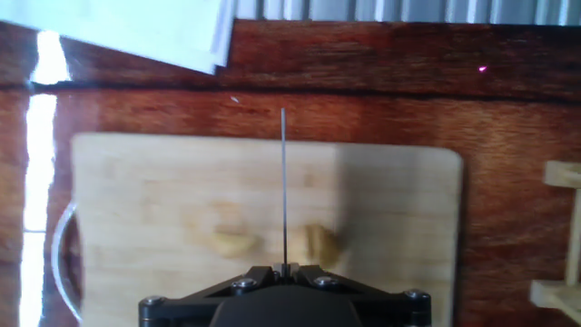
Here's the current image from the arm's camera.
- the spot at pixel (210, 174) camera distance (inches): 13.8
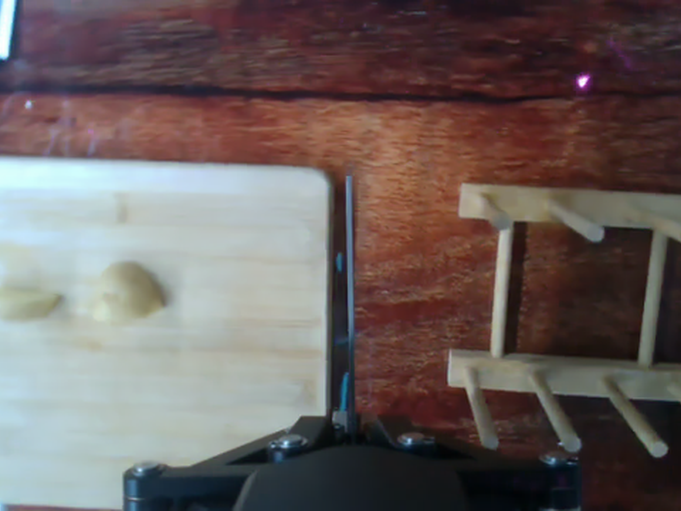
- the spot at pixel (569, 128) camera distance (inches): 15.6
